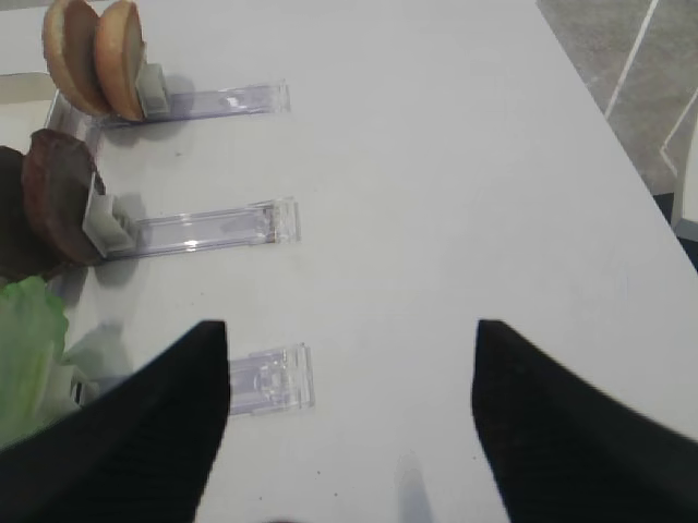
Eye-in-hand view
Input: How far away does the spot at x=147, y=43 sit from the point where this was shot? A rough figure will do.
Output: roughly 55 cm
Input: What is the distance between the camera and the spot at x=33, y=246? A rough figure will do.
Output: roughly 34 cm
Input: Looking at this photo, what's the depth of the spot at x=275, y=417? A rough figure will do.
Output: roughly 32 cm
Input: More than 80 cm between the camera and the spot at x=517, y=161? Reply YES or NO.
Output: NO
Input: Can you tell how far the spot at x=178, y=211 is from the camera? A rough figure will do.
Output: roughly 42 cm
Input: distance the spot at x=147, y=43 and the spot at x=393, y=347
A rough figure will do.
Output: roughly 42 cm
